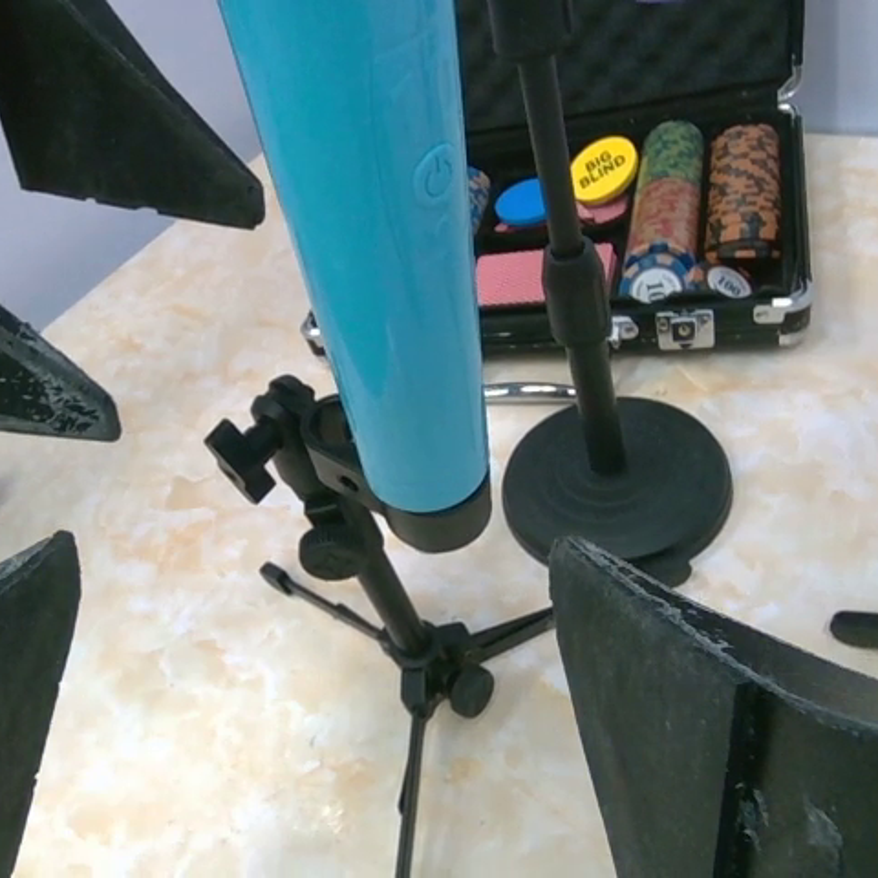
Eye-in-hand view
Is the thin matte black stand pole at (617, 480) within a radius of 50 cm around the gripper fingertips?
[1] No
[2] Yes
2

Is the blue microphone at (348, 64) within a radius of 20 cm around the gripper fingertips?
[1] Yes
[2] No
1

